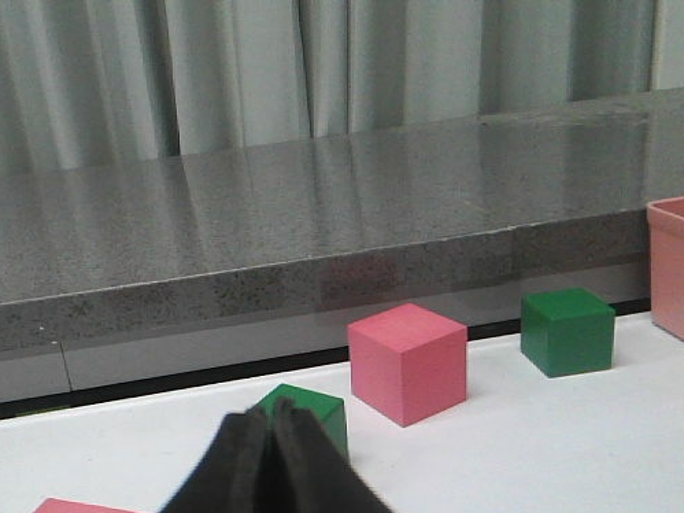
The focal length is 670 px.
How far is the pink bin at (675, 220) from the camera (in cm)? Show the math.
Real span ≈ 10.7 cm
Opposite edges: (675, 198), (675, 333)
Apparent span = 333 - 198 = 135 px
Depth = focal length × real span / apparent span = 670 × 10.7 / 135 = 53.1 cm
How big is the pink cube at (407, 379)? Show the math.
Real span ≈ 9.3 cm
Opposite edges: (407, 303), (407, 424)
Apparent span = 424 - 303 = 121 px
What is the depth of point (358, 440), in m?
0.462
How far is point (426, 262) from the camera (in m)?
0.542
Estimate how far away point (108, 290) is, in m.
0.514
